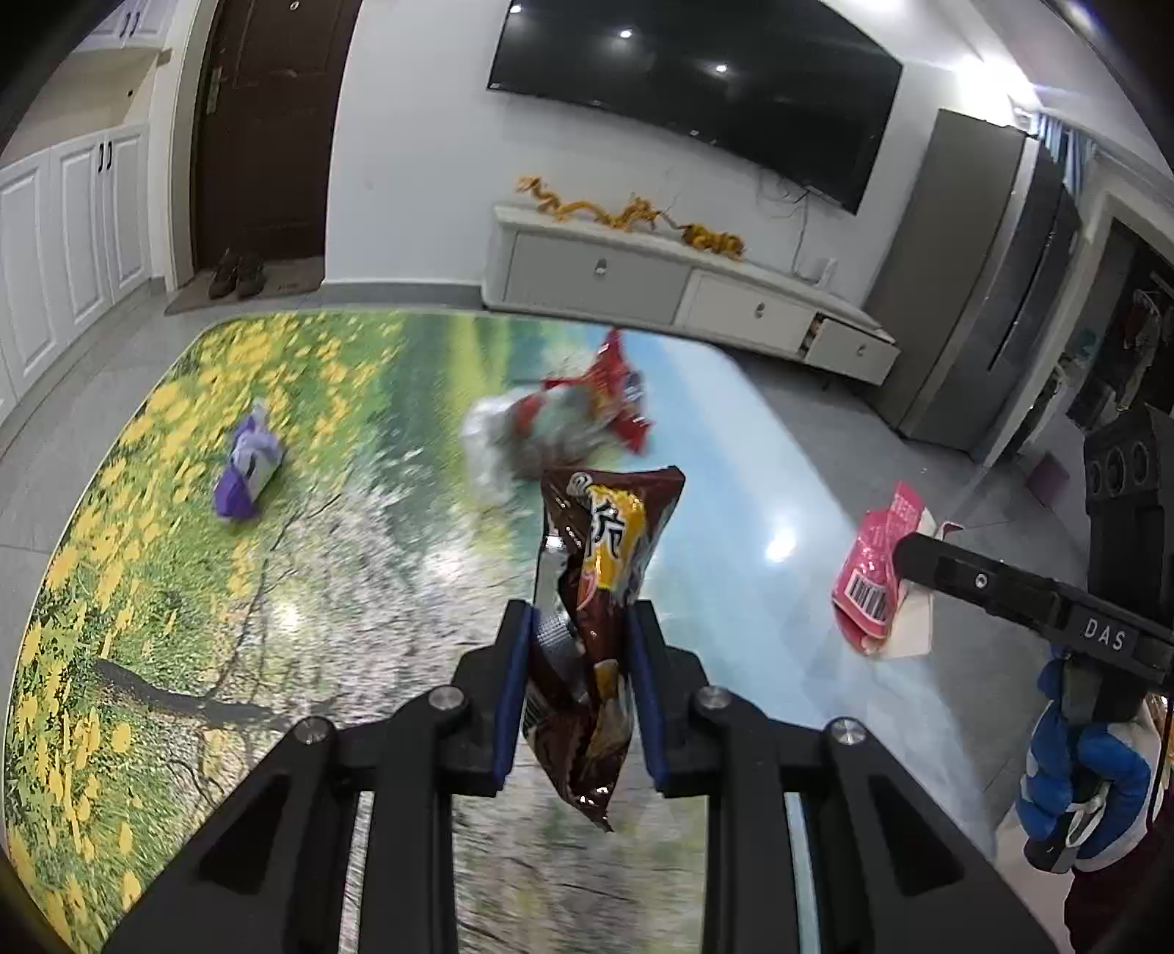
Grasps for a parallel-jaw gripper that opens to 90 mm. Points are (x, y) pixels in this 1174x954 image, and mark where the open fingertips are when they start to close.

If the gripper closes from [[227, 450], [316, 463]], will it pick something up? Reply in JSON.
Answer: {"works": true}

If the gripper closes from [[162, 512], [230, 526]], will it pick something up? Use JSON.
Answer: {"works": false, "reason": "slips"}

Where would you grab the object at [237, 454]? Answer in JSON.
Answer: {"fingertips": [[218, 458], [317, 470]]}

